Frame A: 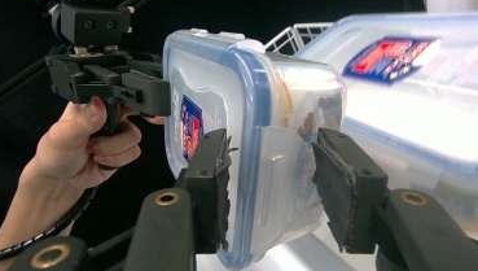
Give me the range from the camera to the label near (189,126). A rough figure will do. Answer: Around 18 centimetres.
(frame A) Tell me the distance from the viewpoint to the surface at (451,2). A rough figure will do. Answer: Around 143 centimetres.
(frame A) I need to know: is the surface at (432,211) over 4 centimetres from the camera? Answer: Yep.
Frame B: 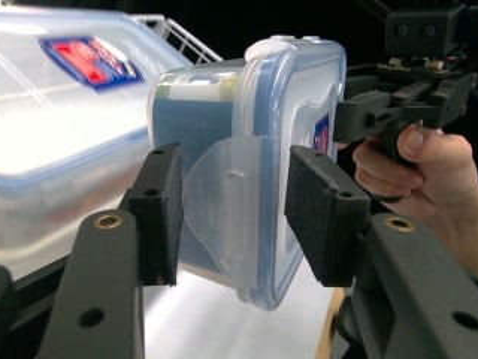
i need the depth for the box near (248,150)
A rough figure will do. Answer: Around 12 centimetres.
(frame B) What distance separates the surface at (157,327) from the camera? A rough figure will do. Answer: Around 38 centimetres.
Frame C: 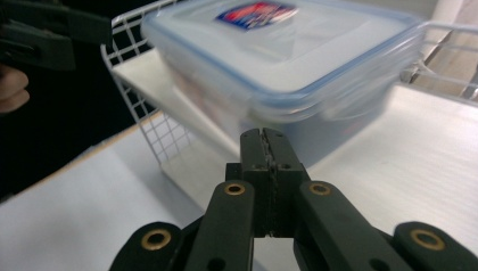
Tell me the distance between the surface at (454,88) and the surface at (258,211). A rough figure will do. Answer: Around 182 centimetres.
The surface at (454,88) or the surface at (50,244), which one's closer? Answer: The surface at (50,244).
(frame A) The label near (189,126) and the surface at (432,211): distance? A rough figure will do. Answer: Around 14 centimetres.
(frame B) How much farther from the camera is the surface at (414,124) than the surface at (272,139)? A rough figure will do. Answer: Around 14 centimetres.
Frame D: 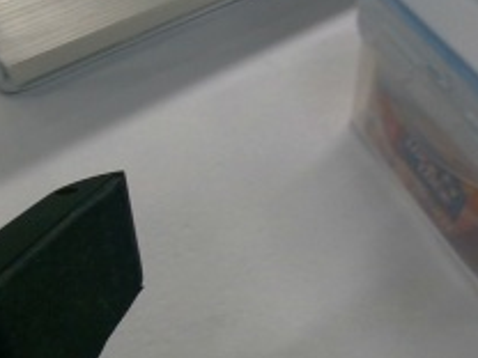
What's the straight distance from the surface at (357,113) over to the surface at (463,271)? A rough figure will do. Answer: Around 8 centimetres.
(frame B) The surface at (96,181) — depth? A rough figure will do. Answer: Around 16 centimetres.
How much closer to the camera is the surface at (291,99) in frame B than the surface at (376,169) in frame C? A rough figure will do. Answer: 26 centimetres.
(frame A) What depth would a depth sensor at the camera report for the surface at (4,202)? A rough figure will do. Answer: Around 105 centimetres.
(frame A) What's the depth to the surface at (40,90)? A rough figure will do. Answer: Around 98 centimetres.
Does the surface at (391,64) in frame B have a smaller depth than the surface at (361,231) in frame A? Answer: Nope.
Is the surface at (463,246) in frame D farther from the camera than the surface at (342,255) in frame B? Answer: Yep.
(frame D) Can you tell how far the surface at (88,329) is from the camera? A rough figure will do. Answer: Around 9 centimetres.
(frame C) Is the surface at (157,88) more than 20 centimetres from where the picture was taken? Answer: Yep.
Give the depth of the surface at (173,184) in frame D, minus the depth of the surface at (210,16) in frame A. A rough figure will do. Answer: -102 centimetres.
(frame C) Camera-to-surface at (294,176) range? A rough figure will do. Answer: Around 8 centimetres.
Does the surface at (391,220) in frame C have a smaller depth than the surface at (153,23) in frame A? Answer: Yep.
